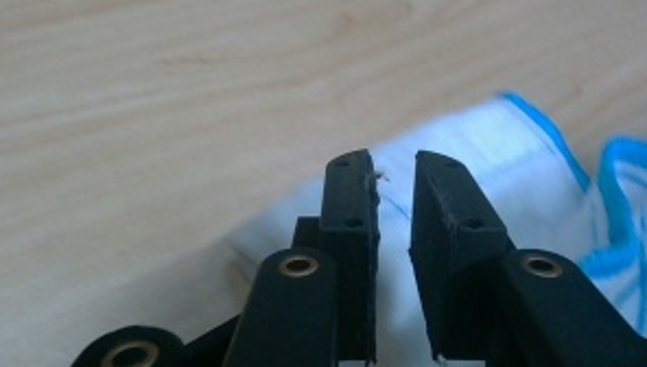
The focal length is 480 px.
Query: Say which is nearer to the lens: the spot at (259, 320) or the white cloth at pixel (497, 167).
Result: spot at (259, 320)
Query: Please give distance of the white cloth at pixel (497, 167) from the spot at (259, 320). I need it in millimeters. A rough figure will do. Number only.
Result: 134
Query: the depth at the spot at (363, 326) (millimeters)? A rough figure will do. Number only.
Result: 78
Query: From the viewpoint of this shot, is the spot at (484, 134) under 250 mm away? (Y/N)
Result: Y
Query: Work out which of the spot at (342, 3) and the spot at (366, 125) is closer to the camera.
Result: spot at (366, 125)
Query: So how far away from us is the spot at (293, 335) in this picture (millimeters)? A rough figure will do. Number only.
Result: 58
